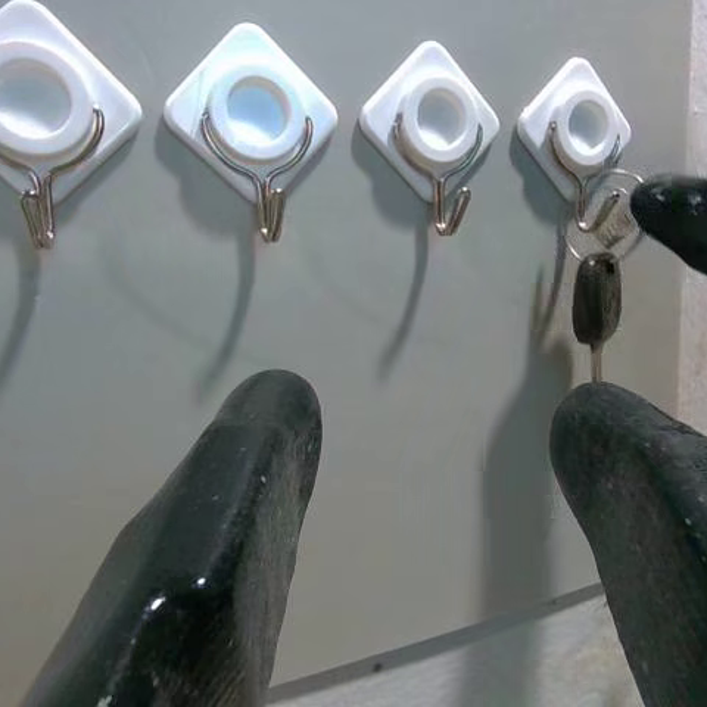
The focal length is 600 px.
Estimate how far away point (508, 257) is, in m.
0.22
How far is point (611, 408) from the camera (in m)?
0.09
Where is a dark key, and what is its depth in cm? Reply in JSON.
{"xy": [595, 293], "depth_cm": 23.1}
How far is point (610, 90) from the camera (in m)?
0.23
